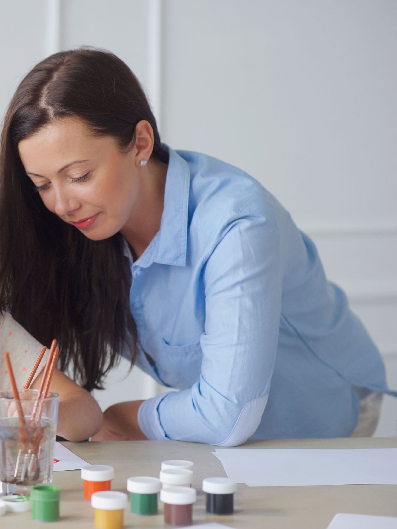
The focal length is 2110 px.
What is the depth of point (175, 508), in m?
2.170
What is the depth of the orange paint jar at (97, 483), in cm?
224.0
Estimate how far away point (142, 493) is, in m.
2.201
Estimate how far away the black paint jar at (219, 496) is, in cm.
220.4
